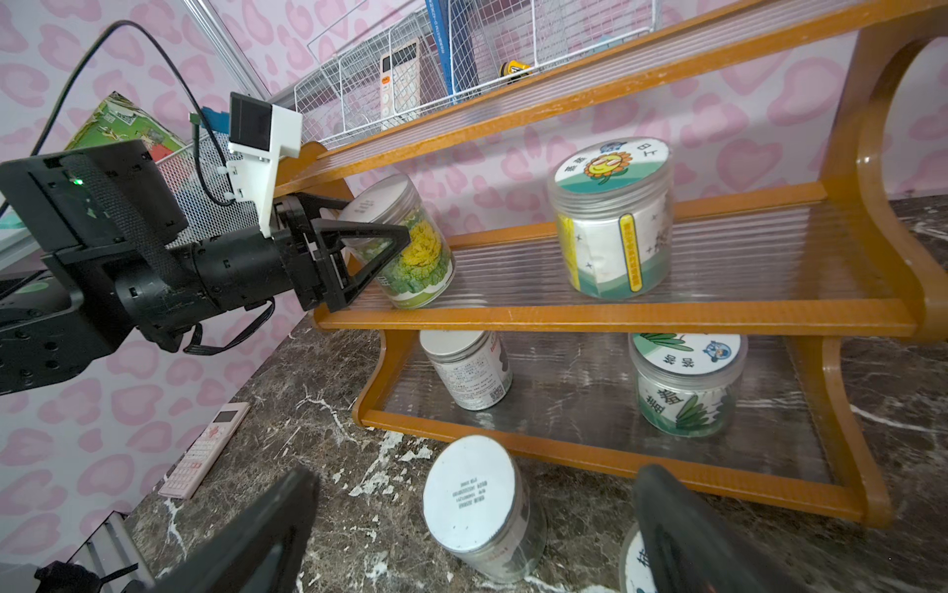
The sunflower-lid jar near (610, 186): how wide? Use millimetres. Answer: 83 millimetres
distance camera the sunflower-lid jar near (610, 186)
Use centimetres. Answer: 22.8 centimetres
